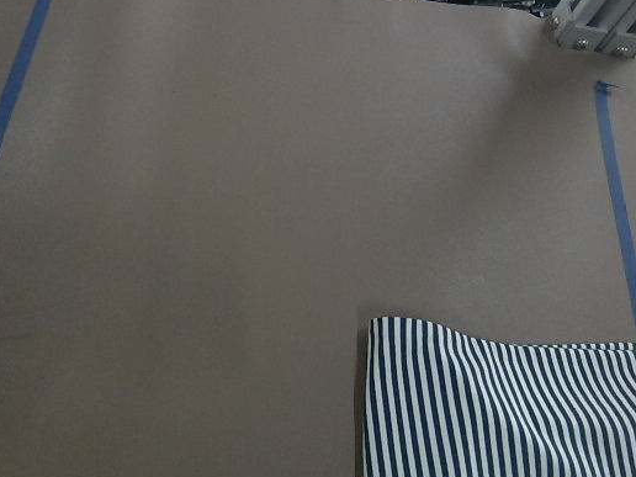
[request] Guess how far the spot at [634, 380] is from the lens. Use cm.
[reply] 33.1 cm
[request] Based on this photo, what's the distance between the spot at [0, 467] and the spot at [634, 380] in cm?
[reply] 33.7 cm
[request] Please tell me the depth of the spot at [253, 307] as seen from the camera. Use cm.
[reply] 31.9 cm
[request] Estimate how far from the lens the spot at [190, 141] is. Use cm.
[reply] 35.6 cm
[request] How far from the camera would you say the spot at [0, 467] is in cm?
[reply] 27.2 cm
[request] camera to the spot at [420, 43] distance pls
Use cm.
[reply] 41.5 cm
